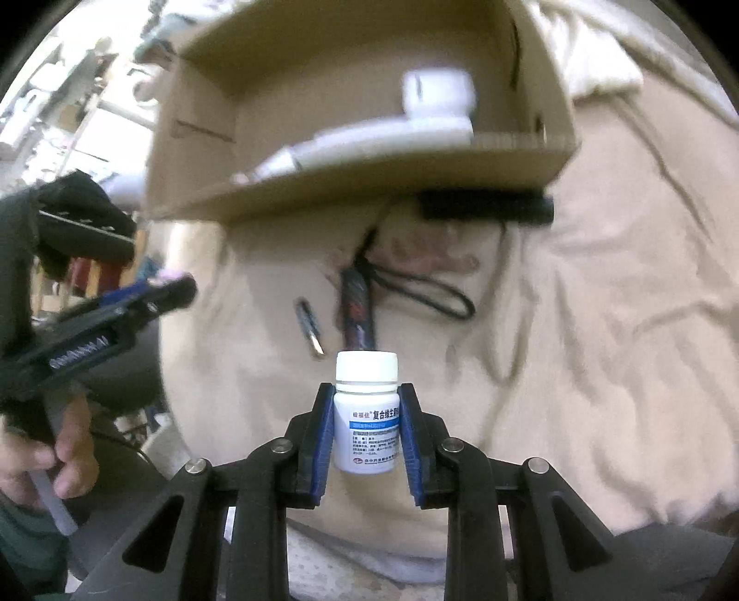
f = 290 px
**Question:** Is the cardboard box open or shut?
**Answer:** The cardboard box is open at the top.

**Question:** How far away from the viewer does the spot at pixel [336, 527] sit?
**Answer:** 6.9 inches

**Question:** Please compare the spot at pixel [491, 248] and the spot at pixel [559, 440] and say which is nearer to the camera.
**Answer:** the spot at pixel [559, 440]

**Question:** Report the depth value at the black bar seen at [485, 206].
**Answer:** 6.3 inches

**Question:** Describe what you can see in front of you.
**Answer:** A small white bottle with a blue-and-white label is held between my gripper's two black jaws, above a table covered with a wrinkled beige cloth. Beyond it are some dark objects, one with a black strap loop, and a cardboard box with white items inside. On the left, a person's hand is holding another black gripper device, with a cluttered room behind it.

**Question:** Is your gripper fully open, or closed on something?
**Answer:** Closed on a small white bottle.

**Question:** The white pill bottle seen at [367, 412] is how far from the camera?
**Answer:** 4.0 inches

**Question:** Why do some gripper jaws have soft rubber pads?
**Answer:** Soft rubber pads add friction and help hold objects without slipping or damaging them.

